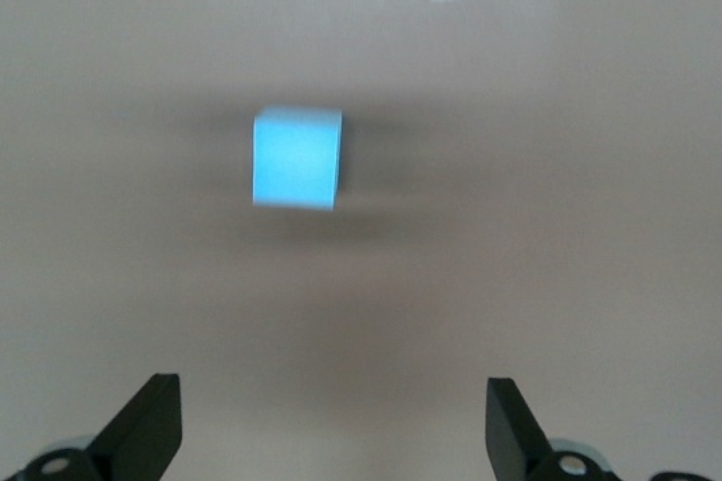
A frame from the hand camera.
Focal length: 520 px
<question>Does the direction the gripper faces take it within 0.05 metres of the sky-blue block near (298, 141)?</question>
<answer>no</answer>
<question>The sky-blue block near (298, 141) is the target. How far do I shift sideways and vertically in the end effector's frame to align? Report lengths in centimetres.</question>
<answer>left 4.0 centimetres, up 7.9 centimetres</answer>
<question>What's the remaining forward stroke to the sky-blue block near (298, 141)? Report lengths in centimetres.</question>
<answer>21.3 centimetres</answer>
